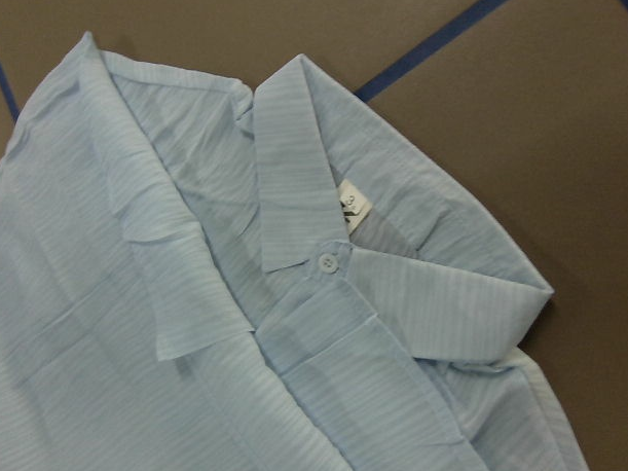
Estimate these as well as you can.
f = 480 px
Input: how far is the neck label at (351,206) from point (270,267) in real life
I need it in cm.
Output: 6.4 centimeters
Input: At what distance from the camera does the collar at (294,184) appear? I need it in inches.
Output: 11.5 inches
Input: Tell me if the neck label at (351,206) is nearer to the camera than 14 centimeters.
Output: no
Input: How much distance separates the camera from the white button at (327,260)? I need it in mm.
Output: 278 millimeters
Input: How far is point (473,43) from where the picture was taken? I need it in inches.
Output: 10.3 inches
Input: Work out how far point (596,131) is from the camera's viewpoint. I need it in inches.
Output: 9.4 inches
